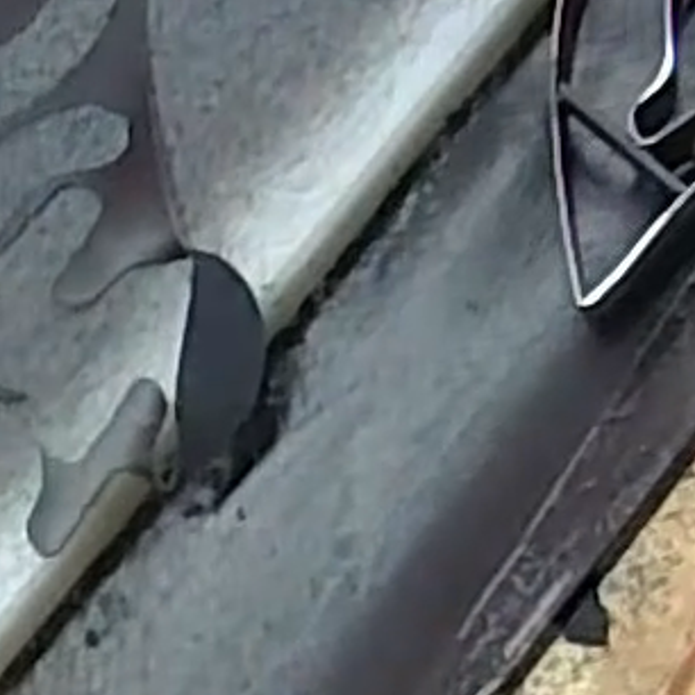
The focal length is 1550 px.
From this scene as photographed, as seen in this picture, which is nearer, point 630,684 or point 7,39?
point 630,684

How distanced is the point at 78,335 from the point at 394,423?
0.113 m

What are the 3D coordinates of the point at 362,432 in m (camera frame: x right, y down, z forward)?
(0.005, 0.030, 0.552)

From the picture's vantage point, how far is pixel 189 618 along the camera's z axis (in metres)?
0.544

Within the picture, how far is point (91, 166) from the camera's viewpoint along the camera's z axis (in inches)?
21.90

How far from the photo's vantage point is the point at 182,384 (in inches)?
20.78

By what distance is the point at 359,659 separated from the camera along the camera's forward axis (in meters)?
0.528

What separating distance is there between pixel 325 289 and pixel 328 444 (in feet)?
0.189

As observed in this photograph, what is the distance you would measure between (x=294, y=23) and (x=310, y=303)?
0.101m

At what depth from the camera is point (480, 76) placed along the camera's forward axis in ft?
1.872

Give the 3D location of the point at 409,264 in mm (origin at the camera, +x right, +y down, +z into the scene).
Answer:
(23, -30, 565)

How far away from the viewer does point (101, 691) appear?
0.540 m

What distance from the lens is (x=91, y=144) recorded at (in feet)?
1.833

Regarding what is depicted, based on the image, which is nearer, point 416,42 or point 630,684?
point 630,684

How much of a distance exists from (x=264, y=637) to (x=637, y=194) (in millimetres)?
206

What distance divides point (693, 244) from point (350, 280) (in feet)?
0.410

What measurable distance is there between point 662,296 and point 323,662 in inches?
6.73

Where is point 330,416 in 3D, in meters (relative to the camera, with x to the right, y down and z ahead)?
(-0.006, 0.025, 0.555)

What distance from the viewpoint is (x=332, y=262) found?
0.565m

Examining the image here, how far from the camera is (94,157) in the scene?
55.8cm
